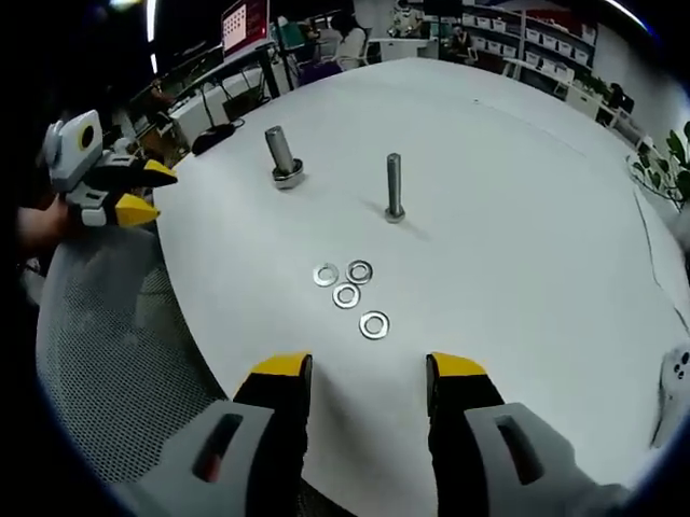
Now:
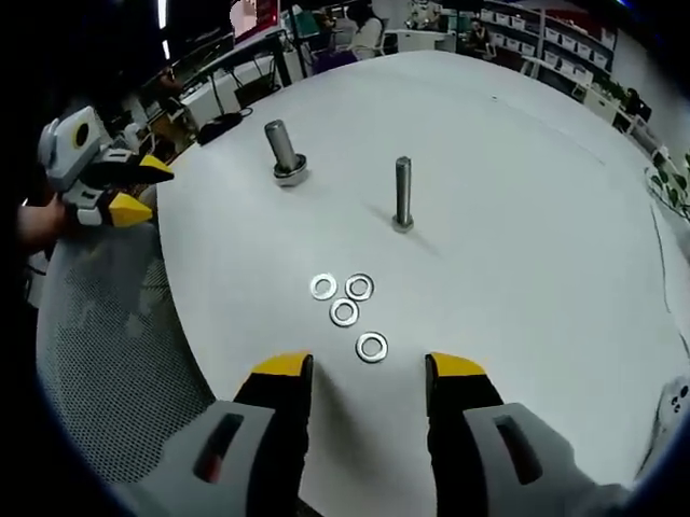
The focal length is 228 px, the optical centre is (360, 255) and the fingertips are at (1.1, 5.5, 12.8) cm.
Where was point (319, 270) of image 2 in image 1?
[320, 260]
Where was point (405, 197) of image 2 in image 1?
[396, 190]
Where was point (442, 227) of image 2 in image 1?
[432, 217]
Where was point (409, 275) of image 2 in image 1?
[404, 259]
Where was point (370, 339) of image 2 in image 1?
[372, 318]
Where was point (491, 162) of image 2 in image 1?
[475, 158]
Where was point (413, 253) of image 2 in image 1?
[407, 241]
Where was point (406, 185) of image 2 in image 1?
[397, 179]
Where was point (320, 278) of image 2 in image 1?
[322, 267]
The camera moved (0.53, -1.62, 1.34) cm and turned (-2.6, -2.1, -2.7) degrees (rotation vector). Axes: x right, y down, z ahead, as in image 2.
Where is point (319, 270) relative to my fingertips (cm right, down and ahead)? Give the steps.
Same point in image 1: (320, 260)
Lens distortion: small
Corrected for the turn = (320, 260) rotated by (2.6, 2.1, 2.7) degrees = (329, 248)
Disparity in y = 248 − 270 = -22 px
Pixels from centre = 248 − 255 = -7 px
Depth = (focal length × move down − pixels from centre × move ahead) ÷ disparity = (228 × (-1.62) − (-7) × 1.34) ÷ (-22) = (-369.36 − (-9.38)) ÷ (-22) = -359.98 ÷ (-22) = 16.4 cm
Right of the camera = (x − centre x) × depth ÷ focal length = (319 − 360) × 16.4 ÷ 228 = -2.9 cm
Down from the camera = (y − centre y) × depth ÷ focal length = (270 − 255) × 16.4 ÷ 228 = 1.1 cm
From the fingertips = (right, down, depth) − fingertips = (-2.9, 1.1, 16.4) − (1.1, 5.5, 12.8) = (-4.0, -4.4, 3.6) cm
Would closing now pinch that exact spot? no
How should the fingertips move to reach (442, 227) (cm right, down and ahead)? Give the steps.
Same point in image 1: (432, 217)
Lens distortion: small
Corrected for the turn = (432, 217) rotated by (2.6, 2.1, 2.7) degrees = (444, 209)
Disparity in y = 209 − 227 = -18 px
Pixels from centre = 209 − 255 = -46 px
Depth = (focal length × move down − pixels from centre × move ahead) ÷ disparity = (228 × (-1.62) − (-46) × 1.34) ÷ (-18) = (-369.36 − (-61.64)) ÷ (-18) = -307.72 ÷ (-18) = 17.1 cm
Right of the camera ≈ 6.5 cm
Down from the camera ≈ -2.2 cm
From the fingertips = (right, down, depth) − fingertips = (6.5, -2.2, 17.1) − (1.1, 5.5, 12.8) = (5.4, -7.7, 4.3) cm
Would closing now pinch that exact spot? no
